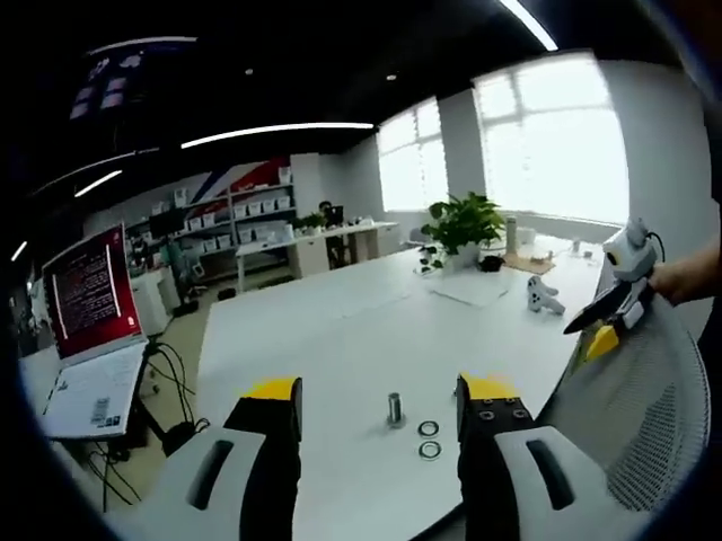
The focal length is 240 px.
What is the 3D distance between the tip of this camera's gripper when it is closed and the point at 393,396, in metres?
0.26

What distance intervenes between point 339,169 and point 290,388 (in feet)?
21.85

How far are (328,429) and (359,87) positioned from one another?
14.306 ft

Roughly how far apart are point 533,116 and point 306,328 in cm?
271.5

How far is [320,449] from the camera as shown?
0.992 feet

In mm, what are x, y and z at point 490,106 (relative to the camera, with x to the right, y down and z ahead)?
(1335, -1957, 2034)

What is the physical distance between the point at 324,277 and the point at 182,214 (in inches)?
141.44

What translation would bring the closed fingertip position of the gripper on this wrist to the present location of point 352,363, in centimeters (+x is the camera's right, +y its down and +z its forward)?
(-5.2, 15.9, 40.6)

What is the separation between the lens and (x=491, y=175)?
2.39 m

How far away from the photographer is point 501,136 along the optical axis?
2085mm

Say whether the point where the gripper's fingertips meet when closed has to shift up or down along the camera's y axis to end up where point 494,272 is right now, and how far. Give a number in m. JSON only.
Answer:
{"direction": "up", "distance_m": 0.059}

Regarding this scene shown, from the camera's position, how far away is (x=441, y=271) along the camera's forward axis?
3.615 feet

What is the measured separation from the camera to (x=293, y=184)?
17.993 feet

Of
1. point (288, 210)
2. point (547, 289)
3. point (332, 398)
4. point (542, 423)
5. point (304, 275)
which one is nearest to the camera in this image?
point (542, 423)

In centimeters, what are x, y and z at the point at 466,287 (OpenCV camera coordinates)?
(35.1, 5.4, 87.7)

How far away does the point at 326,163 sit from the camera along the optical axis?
5.83m

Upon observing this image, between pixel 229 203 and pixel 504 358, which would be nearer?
pixel 504 358

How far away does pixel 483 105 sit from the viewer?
2106mm

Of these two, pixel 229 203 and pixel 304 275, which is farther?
pixel 229 203

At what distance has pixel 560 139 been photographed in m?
1.48

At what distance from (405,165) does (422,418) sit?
13.783 feet

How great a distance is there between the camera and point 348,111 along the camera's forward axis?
4.04 m

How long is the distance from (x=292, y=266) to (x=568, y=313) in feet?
12.91

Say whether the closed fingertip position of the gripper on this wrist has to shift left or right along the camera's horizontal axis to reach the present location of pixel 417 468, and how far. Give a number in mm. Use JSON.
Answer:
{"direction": "right", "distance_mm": 63}

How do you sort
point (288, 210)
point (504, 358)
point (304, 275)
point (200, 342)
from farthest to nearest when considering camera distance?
1. point (288, 210)
2. point (304, 275)
3. point (200, 342)
4. point (504, 358)

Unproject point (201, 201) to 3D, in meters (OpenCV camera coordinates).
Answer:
(-4.176, -1.745, 4.388)

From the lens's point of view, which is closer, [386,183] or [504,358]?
[504,358]
